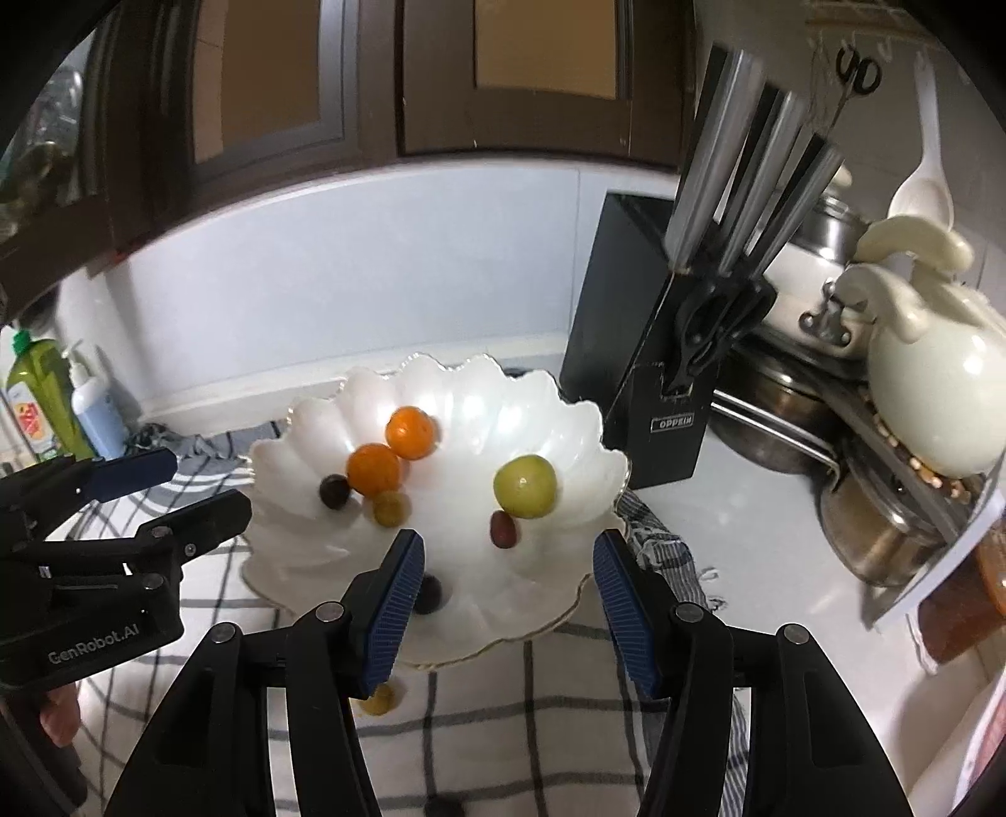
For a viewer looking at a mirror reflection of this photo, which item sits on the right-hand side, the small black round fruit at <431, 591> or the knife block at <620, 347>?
The small black round fruit.

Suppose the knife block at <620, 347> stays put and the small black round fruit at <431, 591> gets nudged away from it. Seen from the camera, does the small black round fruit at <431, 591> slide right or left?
Left.

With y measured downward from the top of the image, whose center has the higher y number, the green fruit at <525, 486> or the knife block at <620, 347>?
The green fruit.

